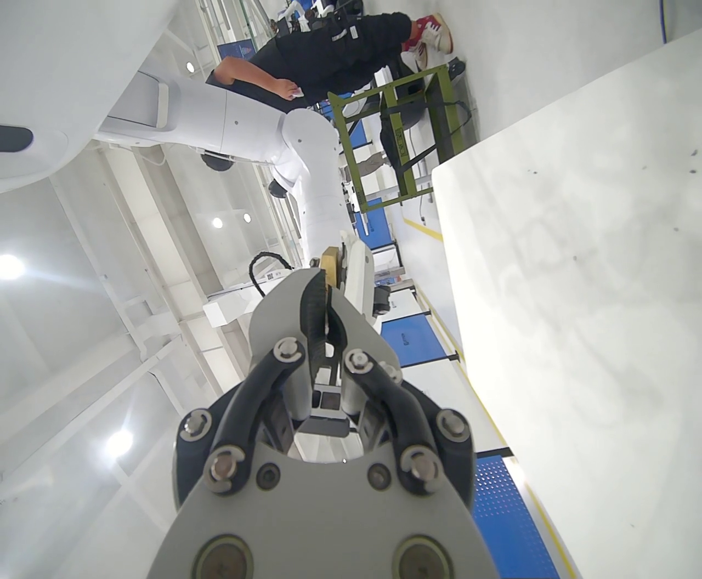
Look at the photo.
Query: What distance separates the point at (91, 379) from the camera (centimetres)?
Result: Around 246.2 cm
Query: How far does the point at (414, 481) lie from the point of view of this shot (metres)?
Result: Around 0.055 m
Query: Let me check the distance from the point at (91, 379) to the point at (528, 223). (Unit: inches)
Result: Around 138.7 in
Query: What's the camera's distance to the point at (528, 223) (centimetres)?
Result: Around 29.5 cm
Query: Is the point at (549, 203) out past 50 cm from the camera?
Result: No
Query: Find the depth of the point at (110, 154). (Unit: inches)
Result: Around 121.3 in
